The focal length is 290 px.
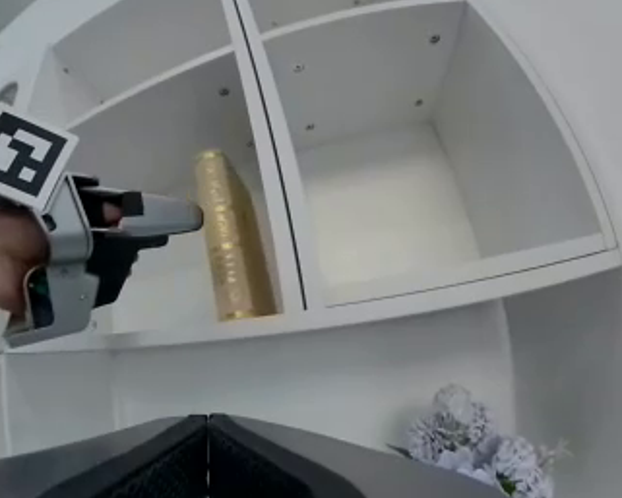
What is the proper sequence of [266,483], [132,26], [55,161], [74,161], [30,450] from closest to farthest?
1. [266,483]
2. [55,161]
3. [30,450]
4. [74,161]
5. [132,26]

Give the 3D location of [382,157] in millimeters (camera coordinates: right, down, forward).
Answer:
(128, -157, 522)

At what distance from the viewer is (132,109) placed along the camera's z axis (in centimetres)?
33.1

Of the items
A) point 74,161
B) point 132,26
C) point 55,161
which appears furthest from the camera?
point 132,26

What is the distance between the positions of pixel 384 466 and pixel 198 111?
0.439 m

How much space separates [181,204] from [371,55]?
323 mm

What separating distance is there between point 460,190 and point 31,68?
84.9cm

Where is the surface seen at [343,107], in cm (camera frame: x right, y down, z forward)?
(5.9, -22.1, 45.5)

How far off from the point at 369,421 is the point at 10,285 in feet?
1.519

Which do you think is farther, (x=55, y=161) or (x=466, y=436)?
(x=466, y=436)

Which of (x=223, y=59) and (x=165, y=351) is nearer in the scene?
(x=223, y=59)

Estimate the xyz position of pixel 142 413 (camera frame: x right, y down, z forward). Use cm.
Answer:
(-28.7, 30.2, 41.8)

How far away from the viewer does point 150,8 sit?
434 millimetres

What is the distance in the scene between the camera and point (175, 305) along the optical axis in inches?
18.74

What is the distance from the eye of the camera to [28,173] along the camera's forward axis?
121 millimetres

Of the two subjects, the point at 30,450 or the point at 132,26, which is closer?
the point at 30,450

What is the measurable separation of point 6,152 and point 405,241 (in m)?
0.500

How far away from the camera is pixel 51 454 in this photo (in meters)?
0.049

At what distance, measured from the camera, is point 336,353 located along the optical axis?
0.435m

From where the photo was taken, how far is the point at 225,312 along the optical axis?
296mm

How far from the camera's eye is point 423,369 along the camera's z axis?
422 mm

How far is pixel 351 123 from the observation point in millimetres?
496

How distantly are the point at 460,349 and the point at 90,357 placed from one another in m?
0.601
